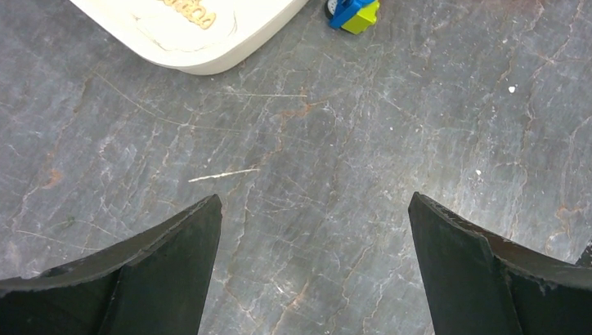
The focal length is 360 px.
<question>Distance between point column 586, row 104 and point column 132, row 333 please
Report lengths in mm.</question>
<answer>443 mm</answer>
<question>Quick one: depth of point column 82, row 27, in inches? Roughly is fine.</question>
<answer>15 in</answer>
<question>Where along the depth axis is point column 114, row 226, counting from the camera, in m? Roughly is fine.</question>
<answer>0.35 m</answer>
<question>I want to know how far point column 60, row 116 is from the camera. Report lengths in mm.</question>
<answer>373 mm</answer>
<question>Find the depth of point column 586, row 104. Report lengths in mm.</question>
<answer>346 mm</answer>
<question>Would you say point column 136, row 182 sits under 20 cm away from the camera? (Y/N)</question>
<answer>N</answer>
